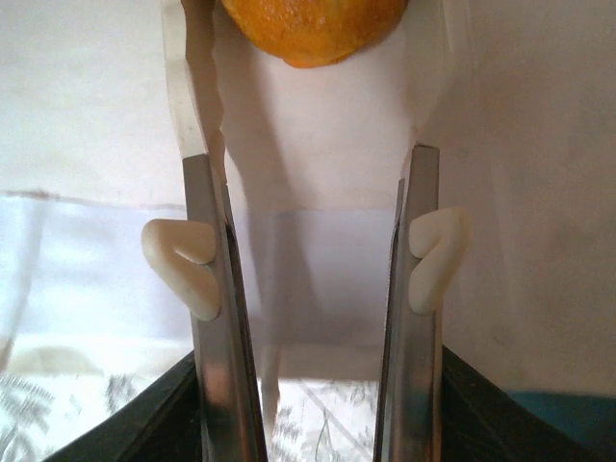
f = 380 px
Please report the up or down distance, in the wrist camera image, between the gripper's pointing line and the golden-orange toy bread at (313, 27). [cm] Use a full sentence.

In end-effector coordinates, the vertical delta from the gripper's pointing axis to the golden-orange toy bread at (313, 27) is 7.8 centimetres up.

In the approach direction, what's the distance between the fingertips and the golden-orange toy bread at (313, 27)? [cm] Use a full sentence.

The along-axis distance from the fingertips to the golden-orange toy bread at (313, 27) works out to 9.2 centimetres.

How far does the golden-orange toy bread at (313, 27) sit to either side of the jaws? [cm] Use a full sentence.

Laterally, the golden-orange toy bread at (313, 27) lies away from the gripper tips by 0.1 centimetres to the left.

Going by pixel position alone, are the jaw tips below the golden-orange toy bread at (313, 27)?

Yes.

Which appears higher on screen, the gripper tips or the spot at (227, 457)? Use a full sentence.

The gripper tips are higher in the picture.

